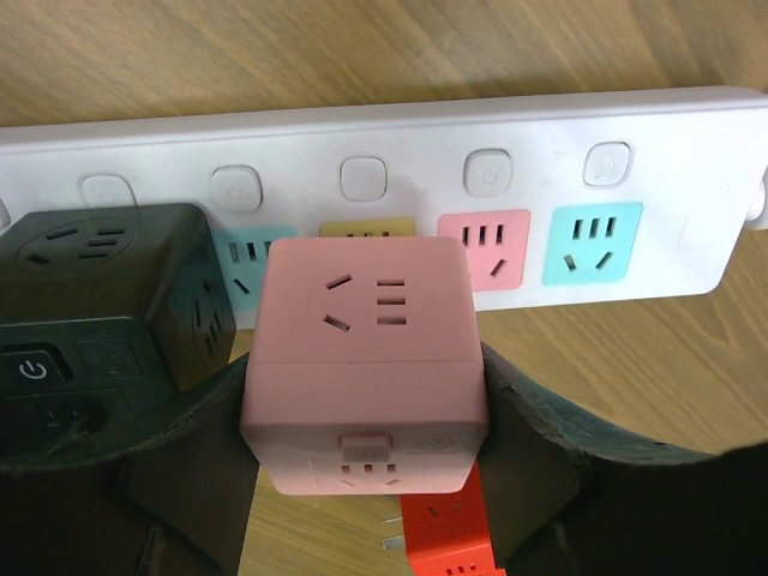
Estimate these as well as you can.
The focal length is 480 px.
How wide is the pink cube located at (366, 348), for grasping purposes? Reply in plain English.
To grasp the pink cube located at (366, 348), the gripper must open about 5.8 cm.
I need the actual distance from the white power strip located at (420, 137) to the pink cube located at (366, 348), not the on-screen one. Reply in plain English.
Going straight from the white power strip located at (420, 137) to the pink cube located at (366, 348) covers 7.3 cm.
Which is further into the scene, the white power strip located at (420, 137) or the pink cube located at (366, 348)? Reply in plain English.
Of the white power strip located at (420, 137) and the pink cube located at (366, 348), the camera is farther from the white power strip.
